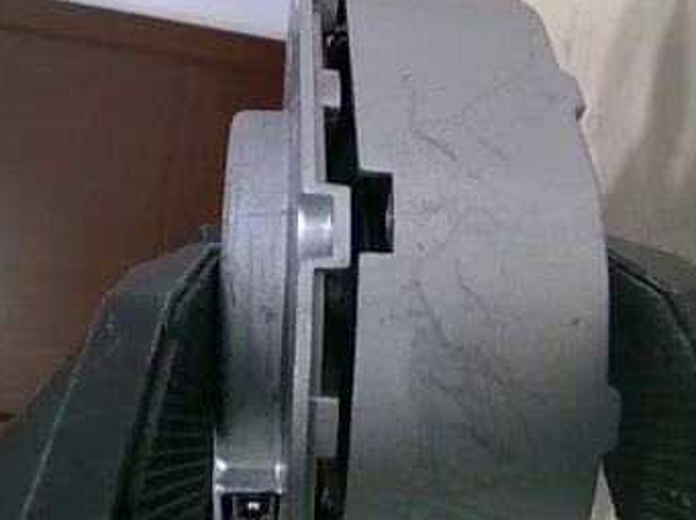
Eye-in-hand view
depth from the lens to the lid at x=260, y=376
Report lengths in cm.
8.9cm

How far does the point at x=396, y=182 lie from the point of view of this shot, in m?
0.084m

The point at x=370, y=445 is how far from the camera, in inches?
3.2in

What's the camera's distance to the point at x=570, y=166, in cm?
8.8cm

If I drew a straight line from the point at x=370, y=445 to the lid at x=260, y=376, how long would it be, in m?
0.015m

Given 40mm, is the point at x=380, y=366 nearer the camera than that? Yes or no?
No

